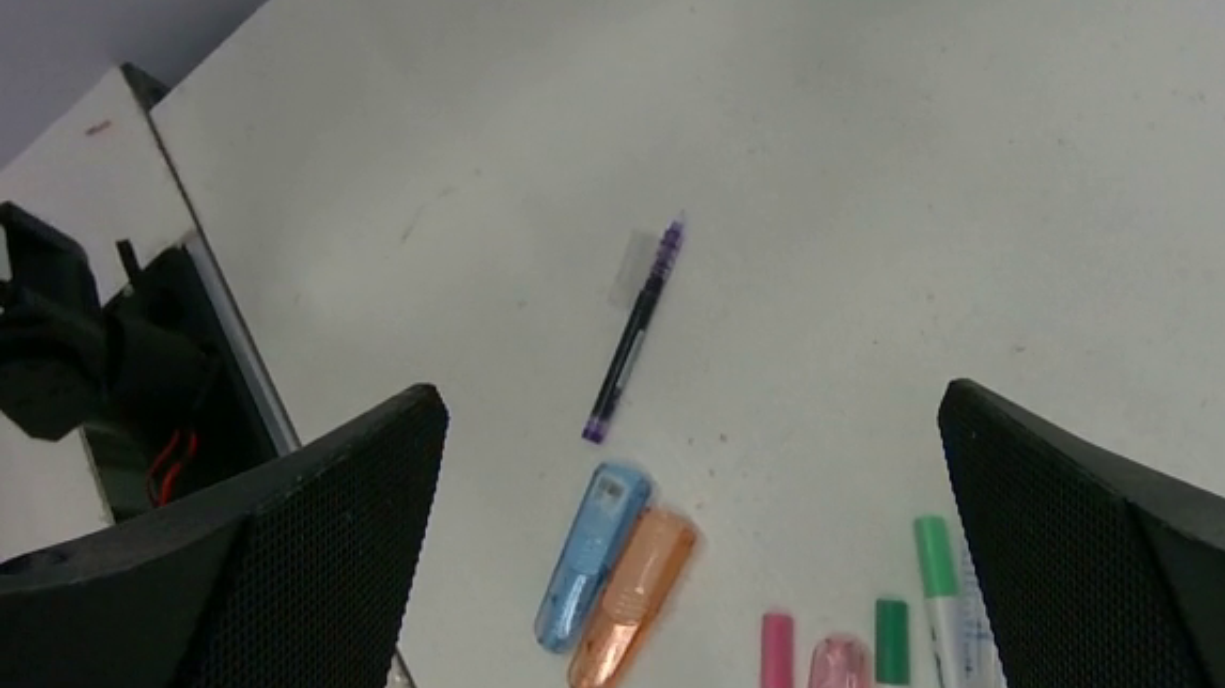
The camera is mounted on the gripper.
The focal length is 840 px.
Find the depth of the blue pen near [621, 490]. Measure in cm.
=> 37.7 centimetres
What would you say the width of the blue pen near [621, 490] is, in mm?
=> 23 millimetres
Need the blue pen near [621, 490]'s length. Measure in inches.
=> 3.4 inches
